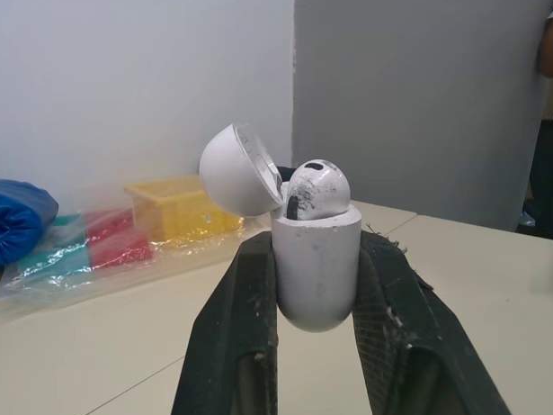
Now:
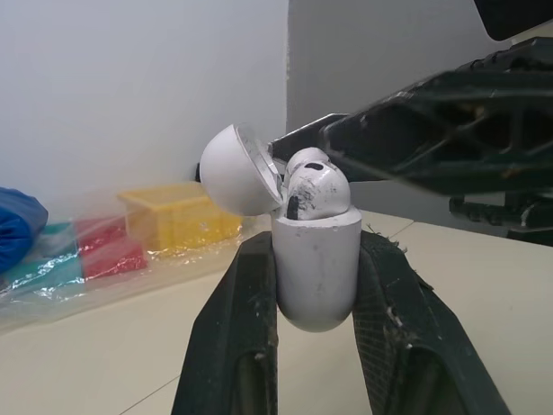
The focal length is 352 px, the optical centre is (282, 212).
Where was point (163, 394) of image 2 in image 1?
[162, 376]
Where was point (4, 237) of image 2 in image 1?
[15, 227]
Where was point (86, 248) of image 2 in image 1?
[94, 238]
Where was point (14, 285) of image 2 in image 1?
[26, 273]
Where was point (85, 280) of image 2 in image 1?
[92, 269]
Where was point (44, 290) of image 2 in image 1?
[53, 278]
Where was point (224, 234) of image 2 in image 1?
[226, 226]
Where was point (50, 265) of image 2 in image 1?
[59, 254]
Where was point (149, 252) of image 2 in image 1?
[153, 243]
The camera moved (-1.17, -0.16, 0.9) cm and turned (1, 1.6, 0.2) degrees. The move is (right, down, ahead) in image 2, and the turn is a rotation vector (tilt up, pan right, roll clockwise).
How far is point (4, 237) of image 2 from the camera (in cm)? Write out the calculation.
Same point in image 1: (15, 227)
Lens distortion: small
Corrected for the turn = (15, 227) rotated by (-1, -1.6, -0.2) degrees = (-1, 235)
Disparity in x = -1 - 4 = -5 px, too small to triangulate
Depth: about 37.8 cm
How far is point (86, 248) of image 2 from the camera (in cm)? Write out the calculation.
Same point in image 1: (94, 238)
Lens distortion: small
Corrected for the turn = (94, 238) rotated by (-1, -1.6, -0.2) degrees = (81, 245)
Disparity in x = 81 - 86 = -5 px, too small to triangulate
Depth: about 42.6 cm
